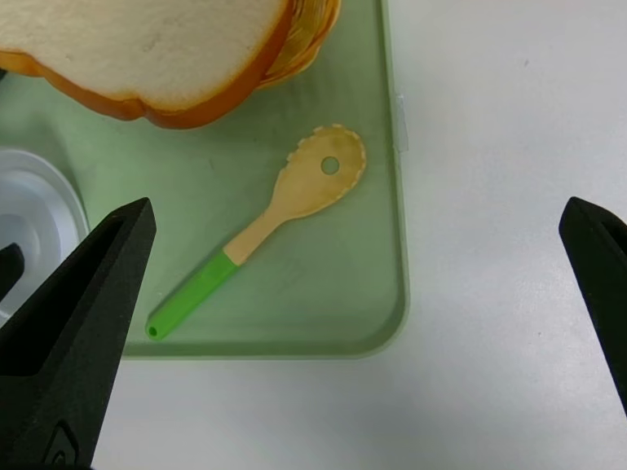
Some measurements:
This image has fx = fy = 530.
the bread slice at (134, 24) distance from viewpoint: 23.0 cm
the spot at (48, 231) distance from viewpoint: 30.6 cm
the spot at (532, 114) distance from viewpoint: 26.6 cm
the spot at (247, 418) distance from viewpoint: 32.5 cm
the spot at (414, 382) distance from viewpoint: 29.8 cm
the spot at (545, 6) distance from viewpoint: 25.8 cm
